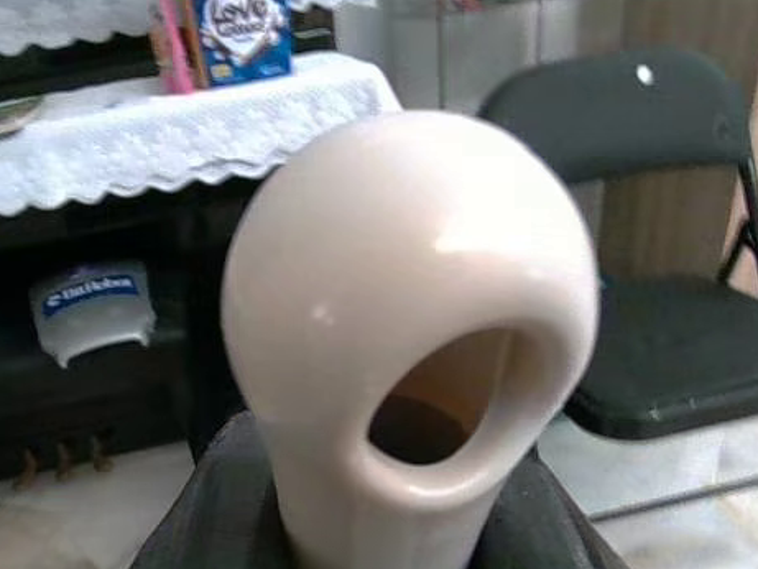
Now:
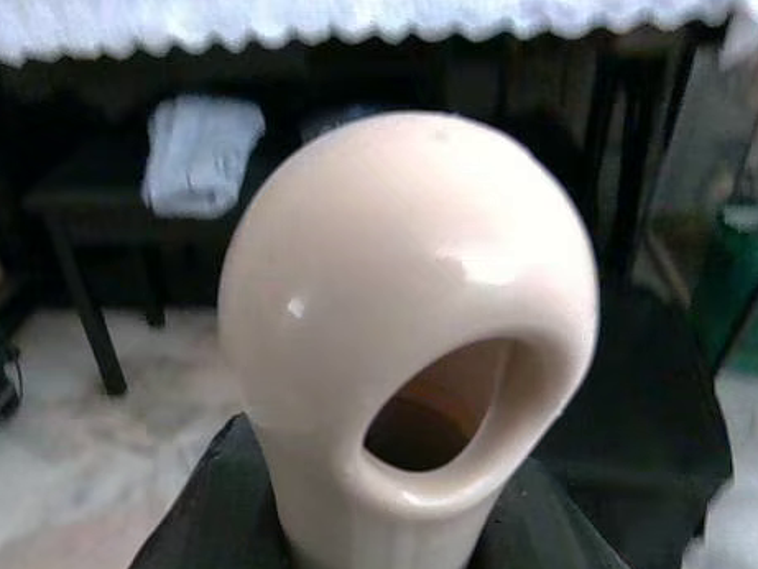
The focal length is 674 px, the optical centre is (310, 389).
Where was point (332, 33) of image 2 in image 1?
[29, 202]
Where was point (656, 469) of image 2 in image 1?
hidden
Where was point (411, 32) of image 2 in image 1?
[109, 189]
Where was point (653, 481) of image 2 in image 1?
hidden
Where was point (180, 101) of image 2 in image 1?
out of view
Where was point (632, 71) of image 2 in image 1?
hidden
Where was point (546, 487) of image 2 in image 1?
on the gripper
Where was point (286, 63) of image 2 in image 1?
out of view
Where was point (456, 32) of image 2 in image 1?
[152, 184]
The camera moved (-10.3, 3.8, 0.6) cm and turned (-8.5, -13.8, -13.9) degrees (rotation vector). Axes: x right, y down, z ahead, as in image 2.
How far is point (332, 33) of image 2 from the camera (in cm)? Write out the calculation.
In image 1: (29, 202)
Lens distortion: small
Corrected for the turn = (29, 202) rotated by (8.5, 13.8, 13.9) degrees = (257, 61)
Shift in x = 257 - 332 = -75 px
Pixels from centre = 257 - 310 = -53 px
Depth = (focal length · move right - pixels from centre · move ahead) / shift = (674 · (-10.3) - (-53) · 0.6) / (-75) = (-6942.2 - (-31.8)) / (-75) = -6910.4 / (-75) = 92.1 cm
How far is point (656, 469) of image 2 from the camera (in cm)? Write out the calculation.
In image 1: hidden, so can't triangulate
Estimated depth ≈ 81.4 cm
